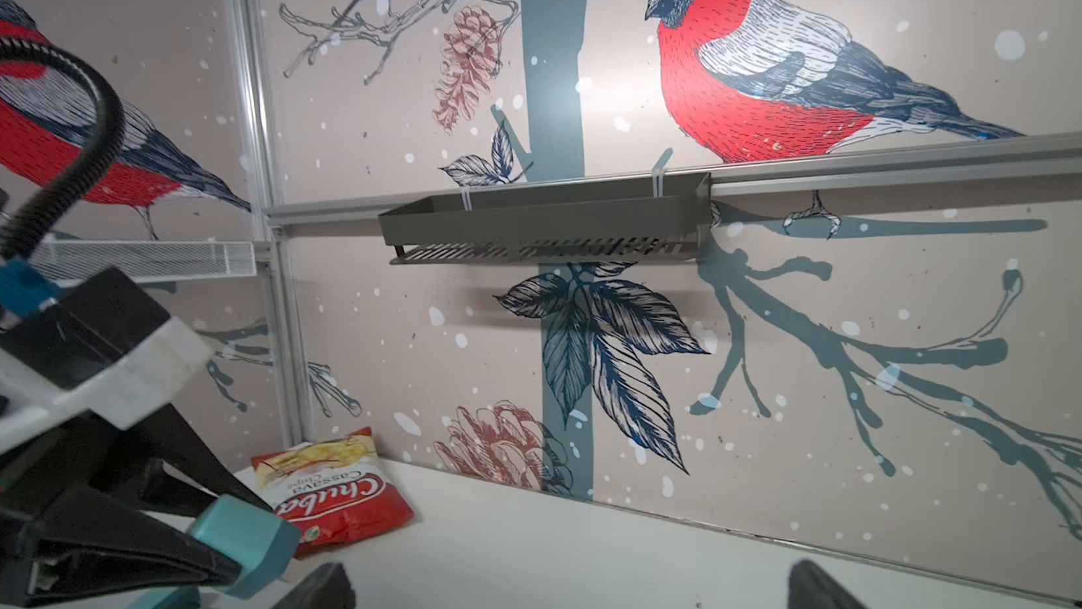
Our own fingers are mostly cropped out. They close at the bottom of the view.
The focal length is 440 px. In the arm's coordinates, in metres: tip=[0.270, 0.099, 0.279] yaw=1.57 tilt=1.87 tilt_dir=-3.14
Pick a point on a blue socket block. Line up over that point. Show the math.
Blue socket block: at (239, 529)
Going straight down, the gripper lands: below the picture
Offset right in the picture ~ -0.166 m
Offset up in the picture ~ 0.123 m
Picture right, in the arm's axes = (cos(yaw), sin(yaw)) = (cos(1.57), sin(1.57)) = (0.001, 1.000)
Picture up, in the arm's axes = (-sin(yaw), cos(yaw)) = (-1.000, 0.001)
Move = offset right * picture right + offset up * picture up = -0.166 * (0.001, 1.000) + 0.123 * (-1.000, 0.001) = (-0.123, -0.166) m
Goal = tip + move = (0.270, 0.099) + (-0.123, -0.166) = (0.147, -0.067) m
Length of the move = sqrt((-0.123)**2 + (-0.166)**2) = 0.207 m
Lined up before moving (within 0.02 m)? 0.207 >= 0.02, so no
